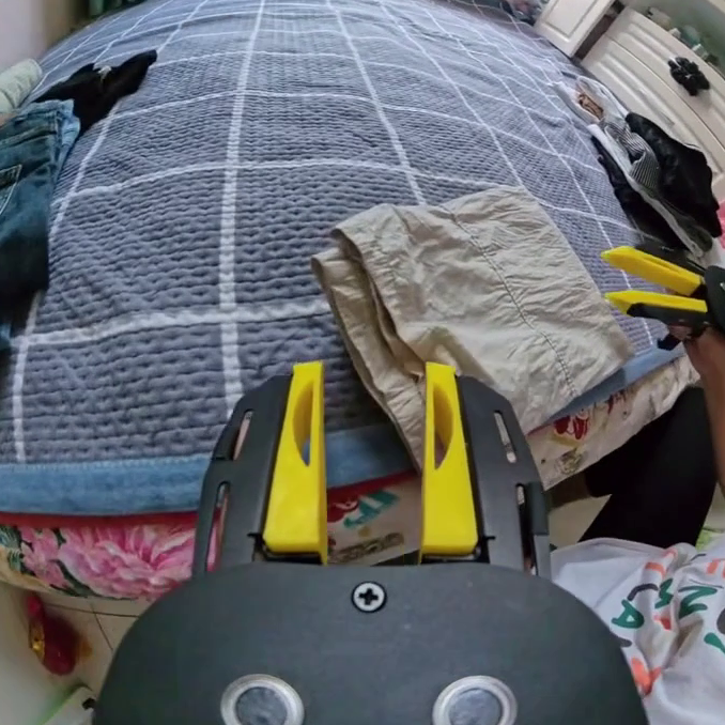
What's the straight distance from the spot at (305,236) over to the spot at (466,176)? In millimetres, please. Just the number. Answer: 220
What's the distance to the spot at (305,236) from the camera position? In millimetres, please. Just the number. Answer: 217
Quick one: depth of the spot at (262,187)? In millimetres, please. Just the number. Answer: 226
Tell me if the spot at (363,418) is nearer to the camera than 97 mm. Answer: no
